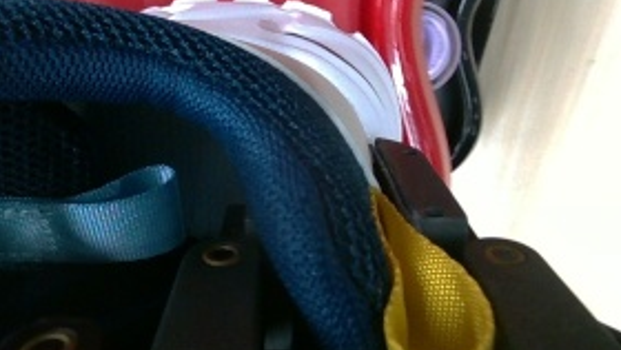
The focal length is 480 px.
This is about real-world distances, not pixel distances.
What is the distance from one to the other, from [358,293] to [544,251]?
1.488 feet

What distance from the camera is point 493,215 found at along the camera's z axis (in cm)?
47.6

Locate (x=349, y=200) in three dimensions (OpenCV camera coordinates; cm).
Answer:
(0.6, 0.4, 7.6)

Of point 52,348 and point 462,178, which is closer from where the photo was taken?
point 52,348

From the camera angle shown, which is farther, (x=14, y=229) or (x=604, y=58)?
(x=604, y=58)

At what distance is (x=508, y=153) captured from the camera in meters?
0.456

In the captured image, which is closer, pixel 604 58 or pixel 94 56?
pixel 94 56

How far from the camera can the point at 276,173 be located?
0.074 meters

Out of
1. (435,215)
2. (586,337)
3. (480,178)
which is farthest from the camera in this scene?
(480,178)

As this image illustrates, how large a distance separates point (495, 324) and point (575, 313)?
0.034 ft

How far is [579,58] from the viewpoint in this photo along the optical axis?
41.4 cm

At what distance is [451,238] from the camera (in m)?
0.082

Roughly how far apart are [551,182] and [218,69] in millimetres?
442

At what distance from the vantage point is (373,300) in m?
0.072

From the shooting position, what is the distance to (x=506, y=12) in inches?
16.67

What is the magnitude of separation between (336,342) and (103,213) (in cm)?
5.1

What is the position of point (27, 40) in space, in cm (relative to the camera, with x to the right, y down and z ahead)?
(-4.3, -2.0, 7.0)

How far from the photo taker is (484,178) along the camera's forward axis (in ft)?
1.541

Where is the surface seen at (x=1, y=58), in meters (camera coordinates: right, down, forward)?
(-0.047, -0.018, 0.070)

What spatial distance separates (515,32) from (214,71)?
41.7cm

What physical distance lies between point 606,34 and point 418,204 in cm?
40.8

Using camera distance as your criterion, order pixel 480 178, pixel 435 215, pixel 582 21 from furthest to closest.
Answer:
pixel 480 178, pixel 582 21, pixel 435 215

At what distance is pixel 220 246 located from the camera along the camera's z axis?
0.077 meters
